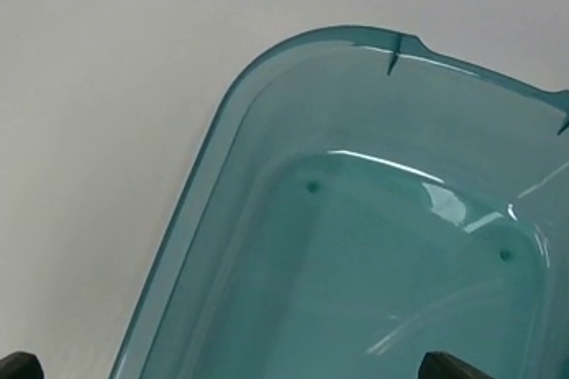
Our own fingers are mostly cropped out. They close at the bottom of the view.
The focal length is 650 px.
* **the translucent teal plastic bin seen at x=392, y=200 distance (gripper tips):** 281 mm
